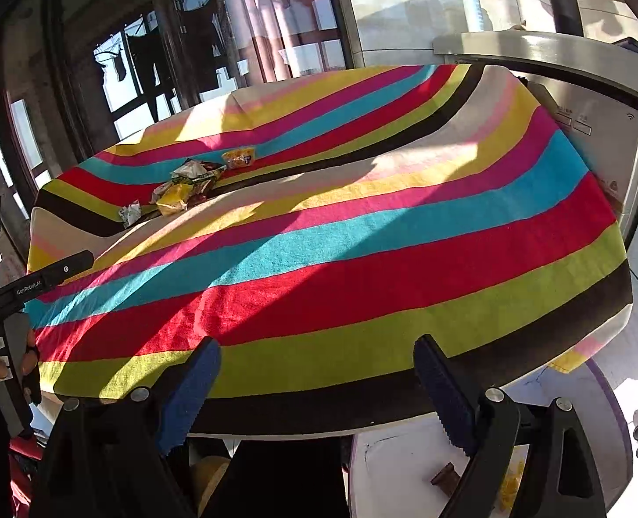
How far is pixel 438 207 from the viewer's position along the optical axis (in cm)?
27.3

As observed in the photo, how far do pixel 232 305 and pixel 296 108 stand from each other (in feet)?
1.692

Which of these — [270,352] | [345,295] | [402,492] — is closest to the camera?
[270,352]

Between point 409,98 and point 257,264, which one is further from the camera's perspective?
point 409,98

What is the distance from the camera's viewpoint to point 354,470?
0.192 metres

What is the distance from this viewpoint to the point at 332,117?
0.534 m

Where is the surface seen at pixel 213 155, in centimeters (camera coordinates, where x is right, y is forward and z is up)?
(-24.3, 56.1, 24.0)

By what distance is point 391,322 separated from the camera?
0.175 meters

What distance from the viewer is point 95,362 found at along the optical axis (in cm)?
18.5

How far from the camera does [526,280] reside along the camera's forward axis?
172 millimetres

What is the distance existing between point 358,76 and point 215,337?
611 mm

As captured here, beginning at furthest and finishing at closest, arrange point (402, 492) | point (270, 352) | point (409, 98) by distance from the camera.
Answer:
point (409, 98) > point (402, 492) > point (270, 352)

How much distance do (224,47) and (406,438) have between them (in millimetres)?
2154

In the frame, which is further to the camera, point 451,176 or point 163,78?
point 163,78

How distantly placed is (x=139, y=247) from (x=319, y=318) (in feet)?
1.064

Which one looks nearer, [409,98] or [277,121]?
[409,98]

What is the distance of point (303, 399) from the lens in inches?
5.71

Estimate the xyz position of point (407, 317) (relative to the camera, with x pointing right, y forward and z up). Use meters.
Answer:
(0.060, 0.174, -0.039)

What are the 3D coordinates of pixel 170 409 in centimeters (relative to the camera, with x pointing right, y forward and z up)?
(-4.5, 6.3, -4.5)

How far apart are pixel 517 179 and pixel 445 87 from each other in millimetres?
254

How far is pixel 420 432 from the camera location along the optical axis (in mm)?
284

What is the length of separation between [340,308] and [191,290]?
0.148m

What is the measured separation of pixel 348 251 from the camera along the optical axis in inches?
9.46
